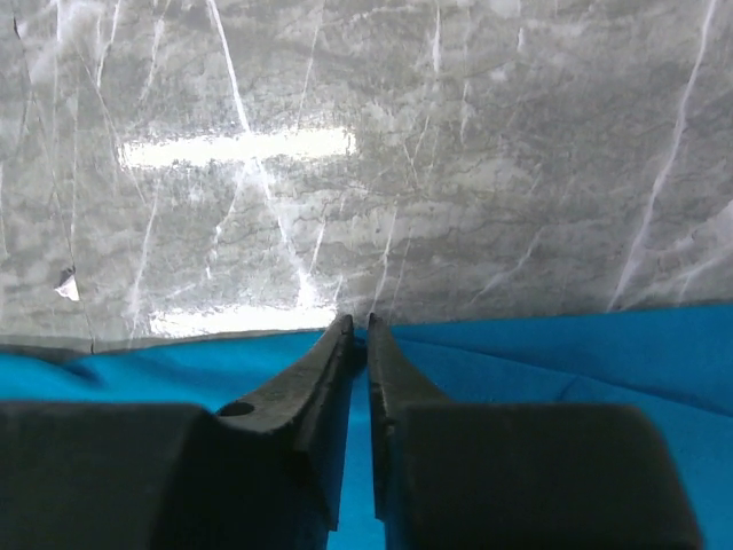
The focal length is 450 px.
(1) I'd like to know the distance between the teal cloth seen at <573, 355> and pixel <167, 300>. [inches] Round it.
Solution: around 6 inches
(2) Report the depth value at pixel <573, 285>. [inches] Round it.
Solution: around 6 inches
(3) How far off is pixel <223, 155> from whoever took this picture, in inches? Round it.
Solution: around 6 inches
